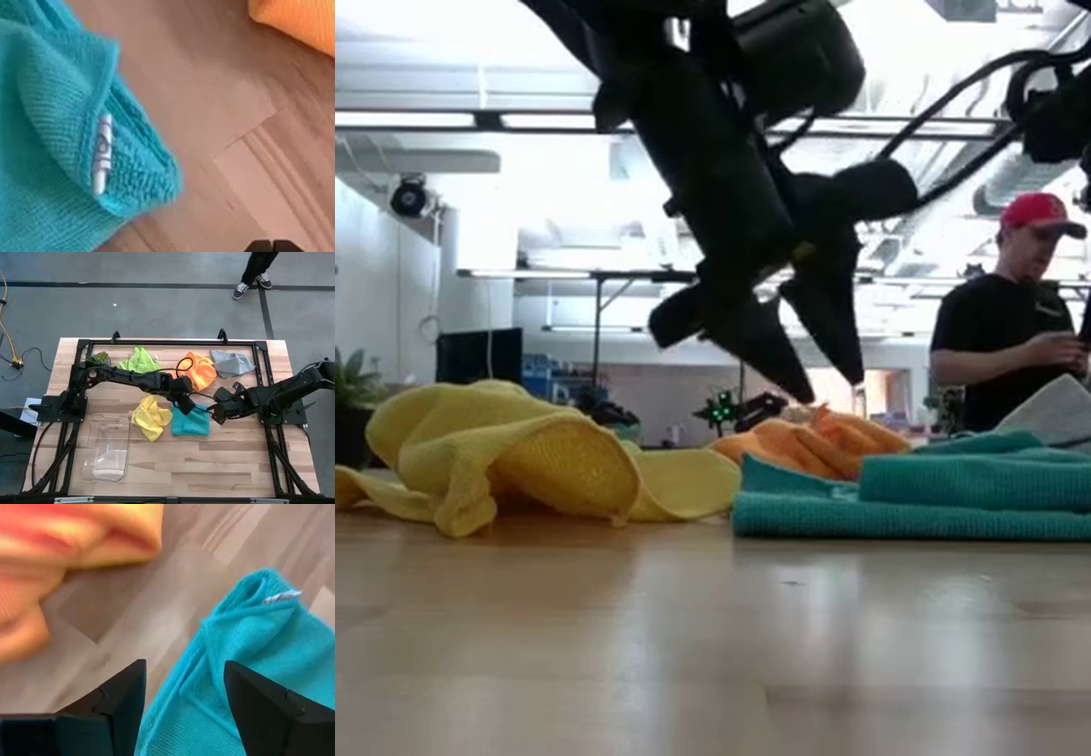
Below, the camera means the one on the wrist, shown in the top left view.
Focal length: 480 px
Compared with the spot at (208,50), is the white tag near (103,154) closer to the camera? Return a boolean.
True

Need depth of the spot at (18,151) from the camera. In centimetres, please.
Approximately 19.1 centimetres.

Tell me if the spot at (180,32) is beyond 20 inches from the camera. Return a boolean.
False

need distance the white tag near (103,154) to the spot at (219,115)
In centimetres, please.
~6.0 centimetres

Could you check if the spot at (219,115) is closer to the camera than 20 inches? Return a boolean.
True

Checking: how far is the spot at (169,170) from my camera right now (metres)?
That's 0.188 metres.

